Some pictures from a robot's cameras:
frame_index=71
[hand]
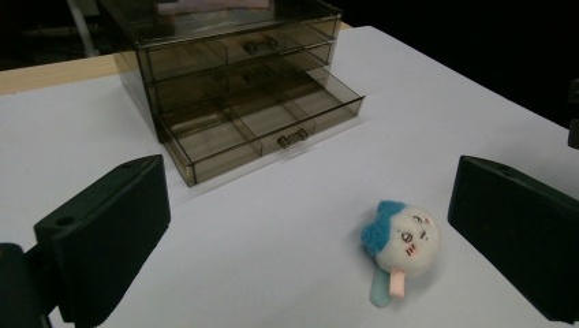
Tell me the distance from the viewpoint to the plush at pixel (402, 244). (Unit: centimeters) 22.0 cm
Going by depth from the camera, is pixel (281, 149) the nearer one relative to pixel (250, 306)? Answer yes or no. no
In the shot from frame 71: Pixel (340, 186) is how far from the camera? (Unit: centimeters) 29.5 cm
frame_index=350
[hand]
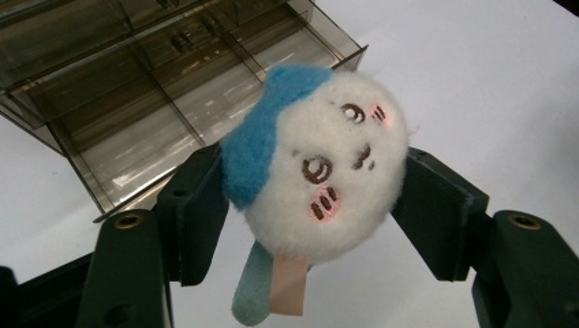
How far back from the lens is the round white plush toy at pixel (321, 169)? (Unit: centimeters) 7.2 cm
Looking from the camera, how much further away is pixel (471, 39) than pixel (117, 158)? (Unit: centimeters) 8.4 cm
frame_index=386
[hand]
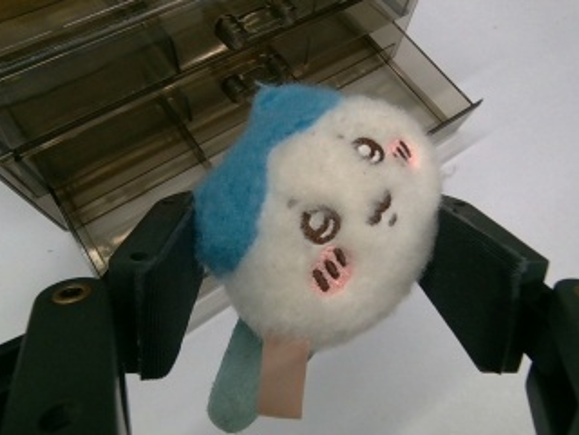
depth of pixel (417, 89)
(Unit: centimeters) 26.0 cm
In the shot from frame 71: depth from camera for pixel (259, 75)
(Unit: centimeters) 32.5 cm
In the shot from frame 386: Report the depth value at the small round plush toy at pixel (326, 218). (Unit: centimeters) 7.2 cm
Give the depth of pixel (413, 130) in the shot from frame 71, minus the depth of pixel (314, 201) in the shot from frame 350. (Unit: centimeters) 30.5 cm
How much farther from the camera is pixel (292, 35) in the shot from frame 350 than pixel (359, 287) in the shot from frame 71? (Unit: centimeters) 4.7 cm
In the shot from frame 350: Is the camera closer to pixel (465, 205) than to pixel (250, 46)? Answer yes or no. yes
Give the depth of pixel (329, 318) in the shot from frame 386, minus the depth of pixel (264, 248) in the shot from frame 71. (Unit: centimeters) -16.7 cm
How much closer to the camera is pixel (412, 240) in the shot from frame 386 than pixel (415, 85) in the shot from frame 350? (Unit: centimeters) 18.8 cm
